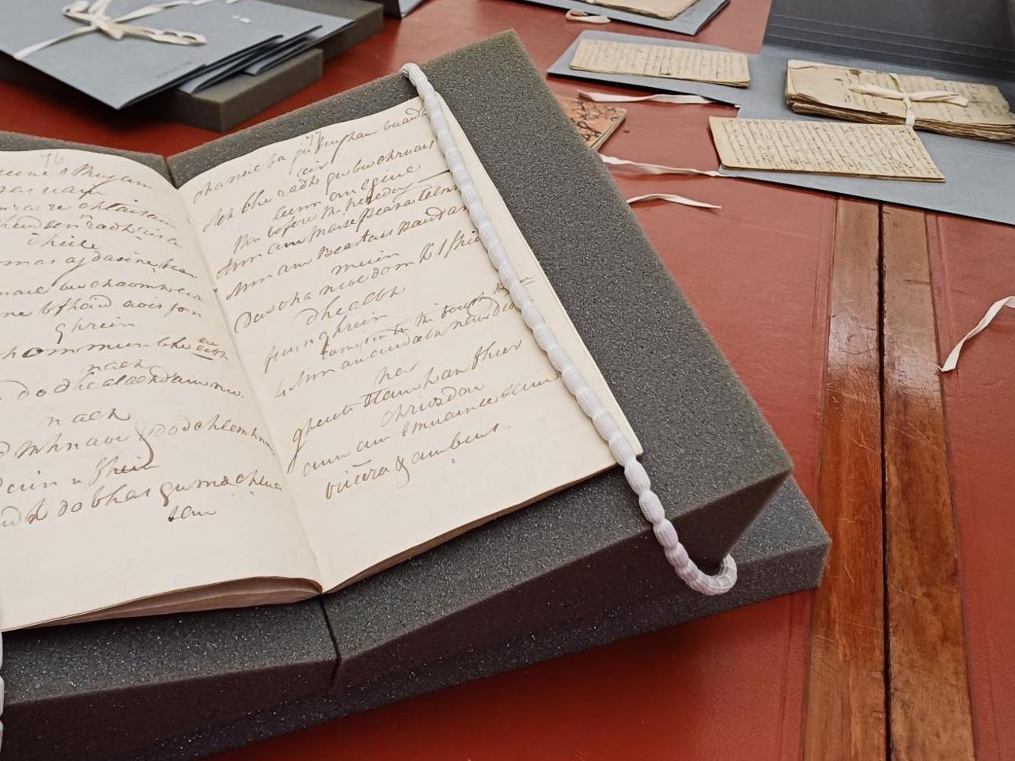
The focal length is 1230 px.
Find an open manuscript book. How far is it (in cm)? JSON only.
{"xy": [207, 372], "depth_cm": 51.1}
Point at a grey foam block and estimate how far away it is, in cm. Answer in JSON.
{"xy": [631, 357], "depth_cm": 49.9}
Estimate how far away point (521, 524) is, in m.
0.459
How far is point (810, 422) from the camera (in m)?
0.646
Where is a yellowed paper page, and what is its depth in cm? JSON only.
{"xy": [386, 340], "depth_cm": 51.8}
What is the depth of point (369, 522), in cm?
46.1
